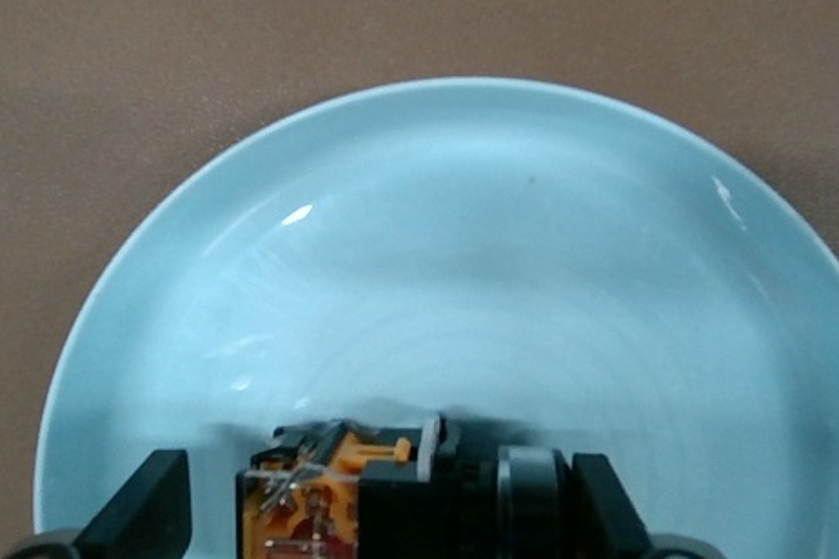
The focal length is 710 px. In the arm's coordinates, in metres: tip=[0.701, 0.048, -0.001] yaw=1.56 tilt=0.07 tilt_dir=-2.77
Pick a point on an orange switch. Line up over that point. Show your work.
Orange switch: at (380, 532)
Going straight down, the gripper lands at: (379, 496)
Offset right in the image ≈ 0.003 m
Offset up in the image ≈ 0.006 m (measured in the arm's xy plane; from this camera angle, the point appears below the landing spot)
Image right, in the arm's axes = (cos(yaw), sin(yaw)) = (cos(1.56), sin(1.56)) = (0.011, 1.000)
Image up, in the arm's axes = (-sin(yaw), cos(yaw)) = (-1.000, 0.011)
Move = offset right · image right + offset up · image up = 0.003 · (0.011, 1.000) + 0.006 · (-1.000, 0.011) = (-0.006, 0.003) m
Goal = tip + move = (0.701, 0.048) + (-0.006, 0.003) = (0.695, 0.051) m
Length of the move = √((-0.006)² + 0.003²) = 0.007 m
Lined up to begin with (within 0.02 m)? 0.007 < 0.02, so yes
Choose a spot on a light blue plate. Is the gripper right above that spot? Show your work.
Light blue plate: at (489, 242)
Going straight down, the gripper lands at: (379, 496)
Offset right in the image ≈ 0.025 m
Offset up in the image ≈ 0.059 m
Image right, in the arm's axes = (cos(yaw), sin(yaw)) = (cos(1.56), sin(1.56)) = (0.011, 1.000)
Image up, in the arm's axes = (-sin(yaw), cos(yaw)) = (-1.000, 0.011)
Move = offset right · image right + offset up · image up = 0.025 · (0.011, 1.000) + 0.059 · (-1.000, 0.011) = (-0.059, 0.026) m
Goal = tip + move = (0.701, 0.048) + (-0.059, 0.026) = (0.642, 0.074) m
Length of the move = √((-0.059)² + 0.026²) = 0.064 m
Lined up (within 0.02 m)? 0.064 ≥ 0.02, so no
